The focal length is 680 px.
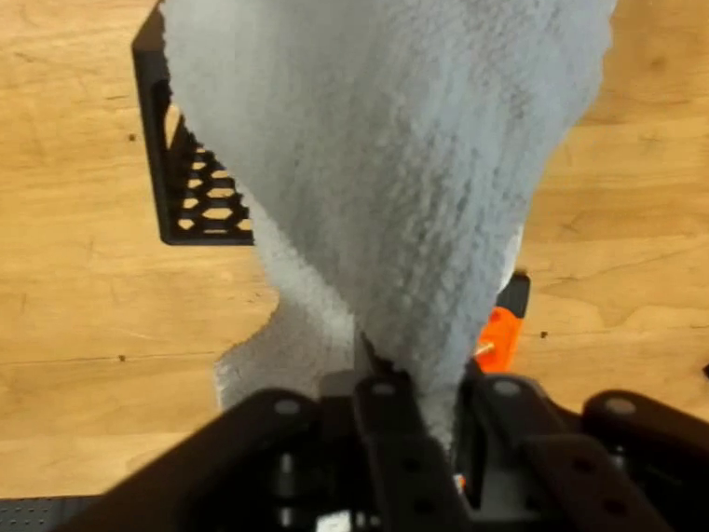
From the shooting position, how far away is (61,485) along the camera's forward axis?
0.548m

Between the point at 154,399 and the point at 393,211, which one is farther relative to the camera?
the point at 154,399

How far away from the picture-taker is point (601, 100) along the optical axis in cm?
38.6

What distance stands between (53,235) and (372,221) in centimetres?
33.0

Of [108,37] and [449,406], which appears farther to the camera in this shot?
[108,37]

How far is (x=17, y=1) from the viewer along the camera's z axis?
0.331m

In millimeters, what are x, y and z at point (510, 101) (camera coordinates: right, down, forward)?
(31, -33, 143)

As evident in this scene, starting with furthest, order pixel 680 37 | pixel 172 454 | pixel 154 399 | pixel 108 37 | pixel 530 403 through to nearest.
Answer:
pixel 154 399
pixel 680 37
pixel 108 37
pixel 530 403
pixel 172 454

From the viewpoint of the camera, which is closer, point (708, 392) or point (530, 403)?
point (530, 403)

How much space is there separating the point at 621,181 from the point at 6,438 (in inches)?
18.67

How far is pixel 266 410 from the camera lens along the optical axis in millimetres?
117

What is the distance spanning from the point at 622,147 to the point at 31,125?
1.094 ft

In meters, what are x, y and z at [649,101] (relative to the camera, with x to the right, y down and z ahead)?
(0.158, -0.089, 0.389)

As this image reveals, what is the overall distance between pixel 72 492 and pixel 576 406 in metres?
0.409

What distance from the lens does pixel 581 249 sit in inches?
17.38

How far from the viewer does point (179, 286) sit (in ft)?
1.441

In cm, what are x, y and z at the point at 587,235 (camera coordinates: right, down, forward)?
(14.1, -1.9, 43.5)

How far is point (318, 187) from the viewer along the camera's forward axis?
15.0 centimetres

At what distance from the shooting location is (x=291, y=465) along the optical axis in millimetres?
115

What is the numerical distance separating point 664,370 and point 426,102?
432mm

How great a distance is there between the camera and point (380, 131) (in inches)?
5.56

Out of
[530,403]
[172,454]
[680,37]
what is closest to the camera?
[172,454]
